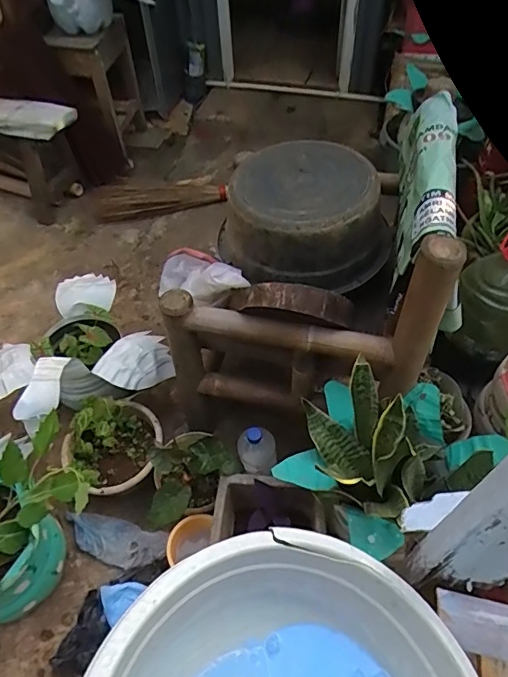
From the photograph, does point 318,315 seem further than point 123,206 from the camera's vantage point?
No

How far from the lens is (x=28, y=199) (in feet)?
6.842

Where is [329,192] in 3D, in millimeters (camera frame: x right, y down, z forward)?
(163, -318, 1035)

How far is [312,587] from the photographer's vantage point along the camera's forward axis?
43.9 centimetres

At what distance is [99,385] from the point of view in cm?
131.6

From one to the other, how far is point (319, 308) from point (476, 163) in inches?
47.31

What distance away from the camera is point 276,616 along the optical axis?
459 mm

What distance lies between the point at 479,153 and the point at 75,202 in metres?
1.618

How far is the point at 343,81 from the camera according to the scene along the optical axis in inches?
95.66

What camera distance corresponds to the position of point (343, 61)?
2335mm

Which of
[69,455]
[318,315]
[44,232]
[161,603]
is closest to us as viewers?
[161,603]

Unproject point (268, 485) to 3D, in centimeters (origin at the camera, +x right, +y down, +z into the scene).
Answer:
(3.2, 31.8, 103.2)

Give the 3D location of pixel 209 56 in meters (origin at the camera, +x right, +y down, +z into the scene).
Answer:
(-0.224, -1.411, 2.385)

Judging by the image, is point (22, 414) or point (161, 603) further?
point (22, 414)

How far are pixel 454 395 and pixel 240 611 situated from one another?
0.876m

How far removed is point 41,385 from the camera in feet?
3.688

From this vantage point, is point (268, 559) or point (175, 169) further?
point (175, 169)

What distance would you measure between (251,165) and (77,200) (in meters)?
1.271

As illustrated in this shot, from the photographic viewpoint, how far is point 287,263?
3.392ft

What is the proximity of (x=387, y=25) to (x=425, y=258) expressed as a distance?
2.012m

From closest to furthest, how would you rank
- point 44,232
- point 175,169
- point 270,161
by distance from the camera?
point 270,161 → point 44,232 → point 175,169

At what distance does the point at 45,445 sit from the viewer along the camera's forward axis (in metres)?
0.902

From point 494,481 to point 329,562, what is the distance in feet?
0.540
